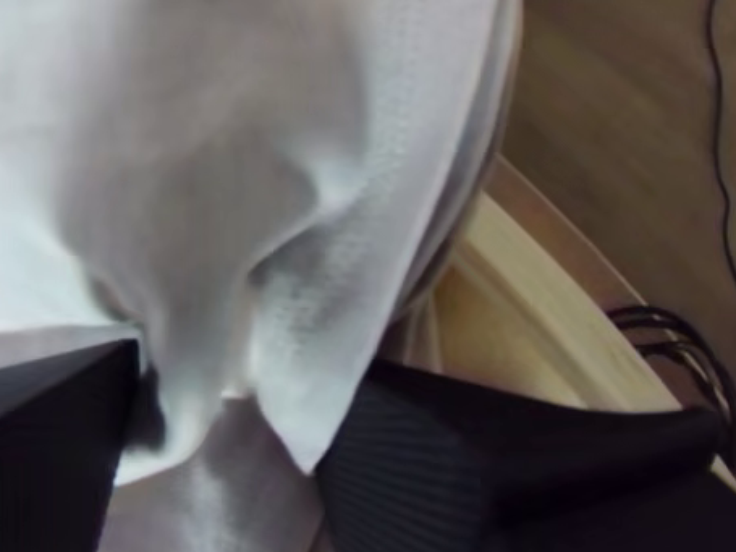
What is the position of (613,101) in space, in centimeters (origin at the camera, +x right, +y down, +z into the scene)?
(41.4, -26.1, 81.2)

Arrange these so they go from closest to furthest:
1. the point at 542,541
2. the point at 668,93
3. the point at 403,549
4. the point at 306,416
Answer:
the point at 542,541
the point at 403,549
the point at 306,416
the point at 668,93

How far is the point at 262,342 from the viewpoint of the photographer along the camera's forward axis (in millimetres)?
95

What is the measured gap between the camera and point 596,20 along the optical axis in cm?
79.4

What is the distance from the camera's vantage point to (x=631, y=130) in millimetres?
811

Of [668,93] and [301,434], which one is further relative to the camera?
[668,93]

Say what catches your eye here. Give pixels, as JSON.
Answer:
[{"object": "shirt", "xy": [159, 83]}]

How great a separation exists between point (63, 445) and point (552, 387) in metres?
0.087

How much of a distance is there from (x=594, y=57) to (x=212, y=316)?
894mm

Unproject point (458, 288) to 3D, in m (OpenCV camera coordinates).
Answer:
(0.018, 0.003, 0.109)

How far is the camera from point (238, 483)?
0.326 feet

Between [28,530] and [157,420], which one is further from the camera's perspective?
[157,420]

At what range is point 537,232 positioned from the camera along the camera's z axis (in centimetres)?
10.4

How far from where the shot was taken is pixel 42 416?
0.058m

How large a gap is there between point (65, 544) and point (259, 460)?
4.1cm

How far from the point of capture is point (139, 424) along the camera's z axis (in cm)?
9.8

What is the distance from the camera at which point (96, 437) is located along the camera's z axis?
7.9 cm

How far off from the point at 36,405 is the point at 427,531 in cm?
4.8
